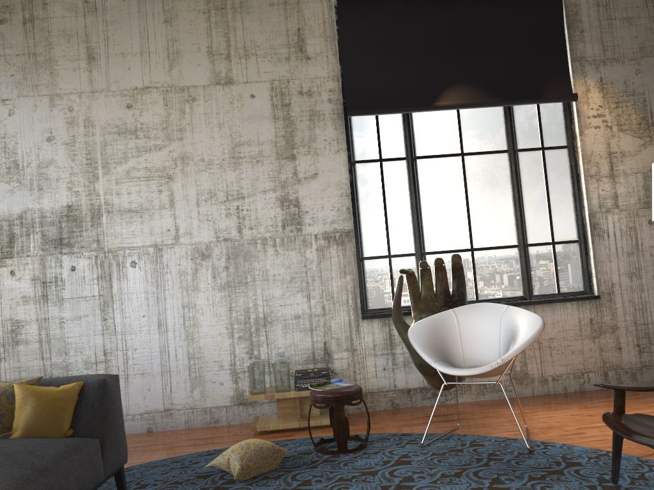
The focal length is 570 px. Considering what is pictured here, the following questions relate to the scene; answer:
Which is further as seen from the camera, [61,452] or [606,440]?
[606,440]

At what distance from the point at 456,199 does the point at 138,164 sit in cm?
336

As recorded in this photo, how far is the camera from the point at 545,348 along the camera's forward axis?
5899 mm

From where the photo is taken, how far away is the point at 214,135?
5.89 m

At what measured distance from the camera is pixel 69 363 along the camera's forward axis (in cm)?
566

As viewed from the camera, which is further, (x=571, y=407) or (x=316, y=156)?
(x=316, y=156)

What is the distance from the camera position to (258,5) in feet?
19.7

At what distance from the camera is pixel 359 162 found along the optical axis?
604cm

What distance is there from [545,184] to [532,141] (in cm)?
50

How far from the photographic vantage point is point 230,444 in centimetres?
487

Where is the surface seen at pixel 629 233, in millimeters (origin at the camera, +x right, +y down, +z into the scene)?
(3220, -313, 6027)

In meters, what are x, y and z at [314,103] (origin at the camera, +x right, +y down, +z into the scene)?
(-0.13, -1.68, 5.96)

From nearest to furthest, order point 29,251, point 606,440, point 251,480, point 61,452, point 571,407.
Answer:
point 61,452 < point 251,480 < point 606,440 < point 571,407 < point 29,251

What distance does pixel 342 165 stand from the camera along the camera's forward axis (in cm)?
593

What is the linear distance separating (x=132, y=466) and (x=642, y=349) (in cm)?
511

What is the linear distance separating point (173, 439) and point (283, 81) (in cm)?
375

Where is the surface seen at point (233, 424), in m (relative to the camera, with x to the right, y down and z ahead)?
(-0.94, 1.62, 5.68)

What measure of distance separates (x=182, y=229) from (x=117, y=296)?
3.10 feet

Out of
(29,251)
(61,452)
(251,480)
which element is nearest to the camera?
(61,452)

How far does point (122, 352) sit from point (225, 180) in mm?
2026

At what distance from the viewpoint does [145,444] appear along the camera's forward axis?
16.9 feet

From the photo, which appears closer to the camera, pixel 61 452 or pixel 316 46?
pixel 61 452

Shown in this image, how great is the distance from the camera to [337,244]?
5871mm
